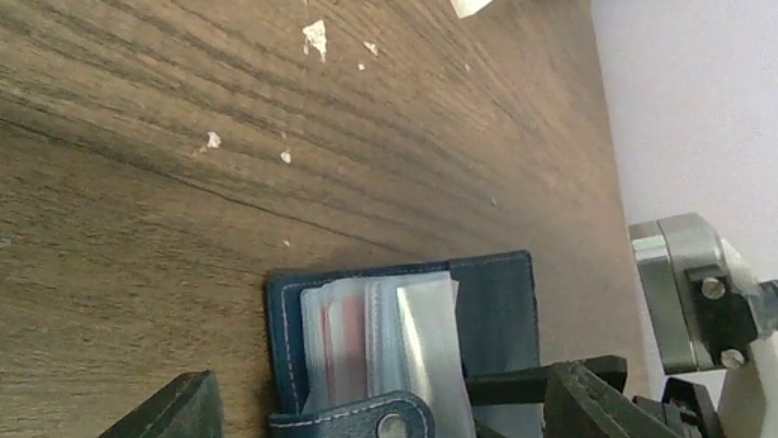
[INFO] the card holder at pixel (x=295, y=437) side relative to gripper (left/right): left
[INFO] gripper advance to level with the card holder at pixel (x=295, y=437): 4.9 cm
